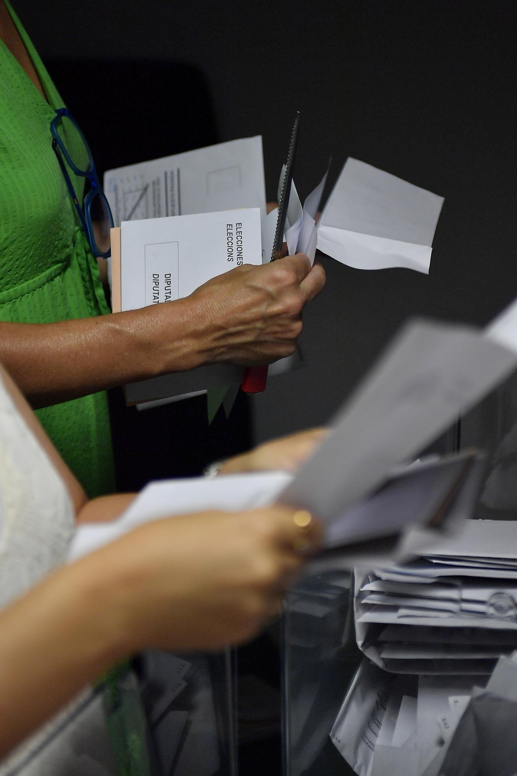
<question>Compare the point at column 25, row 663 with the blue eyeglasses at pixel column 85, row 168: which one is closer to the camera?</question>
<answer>the point at column 25, row 663</answer>
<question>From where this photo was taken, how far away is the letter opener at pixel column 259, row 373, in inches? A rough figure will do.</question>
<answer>34 inches</answer>
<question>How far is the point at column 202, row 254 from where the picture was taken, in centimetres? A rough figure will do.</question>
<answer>87 centimetres</answer>
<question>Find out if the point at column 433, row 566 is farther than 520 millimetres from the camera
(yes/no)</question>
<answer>yes</answer>
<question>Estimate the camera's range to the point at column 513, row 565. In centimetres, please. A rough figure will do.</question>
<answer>78 centimetres</answer>
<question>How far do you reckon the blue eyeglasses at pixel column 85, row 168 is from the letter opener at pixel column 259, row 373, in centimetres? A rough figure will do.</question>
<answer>27 centimetres</answer>
